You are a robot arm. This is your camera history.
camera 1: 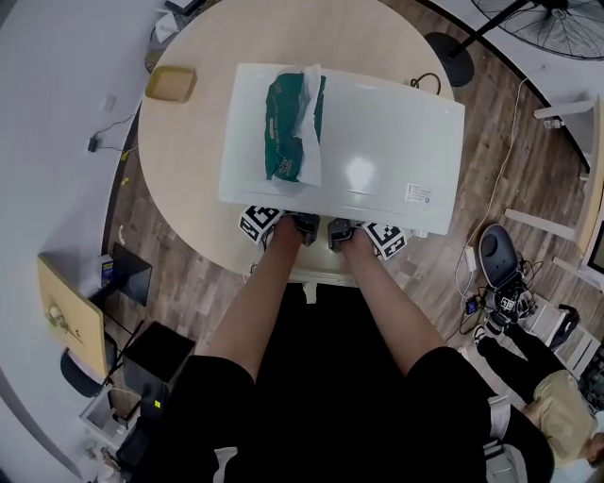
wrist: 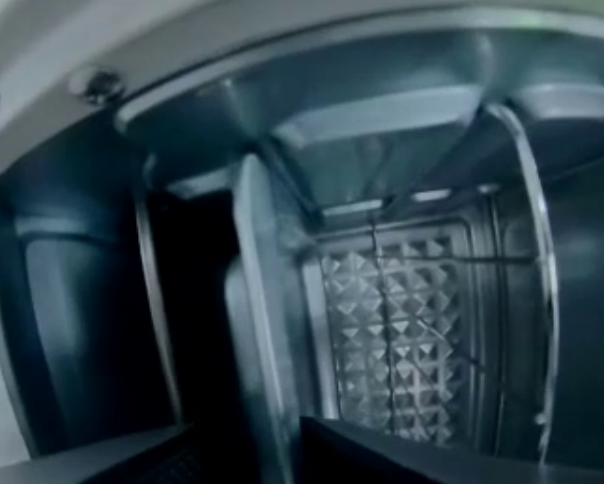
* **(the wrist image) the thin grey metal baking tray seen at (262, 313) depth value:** 78 millimetres
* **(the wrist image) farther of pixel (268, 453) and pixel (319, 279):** pixel (319, 279)
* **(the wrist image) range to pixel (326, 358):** 255 millimetres
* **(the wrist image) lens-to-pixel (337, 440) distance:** 70 millimetres
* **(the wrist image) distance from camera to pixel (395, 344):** 262 millimetres
